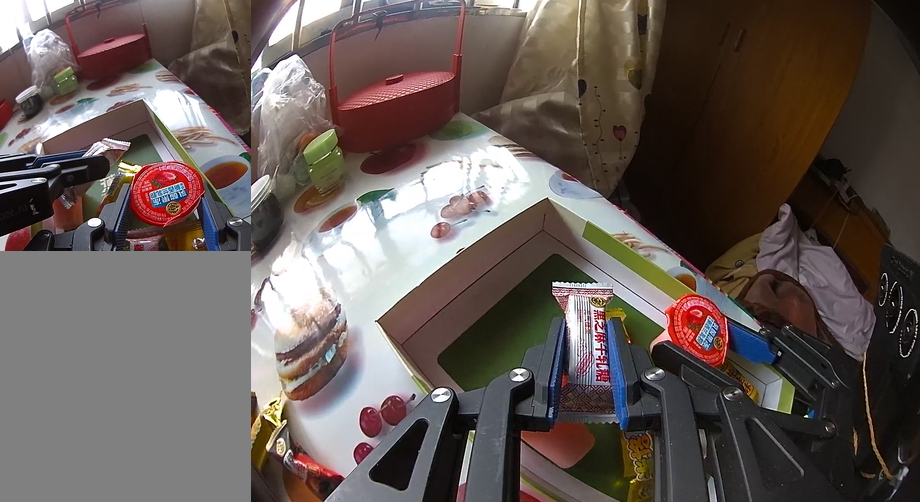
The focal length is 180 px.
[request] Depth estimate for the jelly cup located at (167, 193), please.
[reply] The camera is 3.9 in from the jelly cup located at (167, 193).
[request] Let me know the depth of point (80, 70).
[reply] 20.0 in or so.
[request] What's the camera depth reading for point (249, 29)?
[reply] It's roughly 15.6 in from the lens.
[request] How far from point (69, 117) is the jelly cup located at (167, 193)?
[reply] Best guess: 11.1 in.
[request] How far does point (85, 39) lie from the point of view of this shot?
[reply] Somewhere near 23.6 in.
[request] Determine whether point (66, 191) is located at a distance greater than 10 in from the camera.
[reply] no
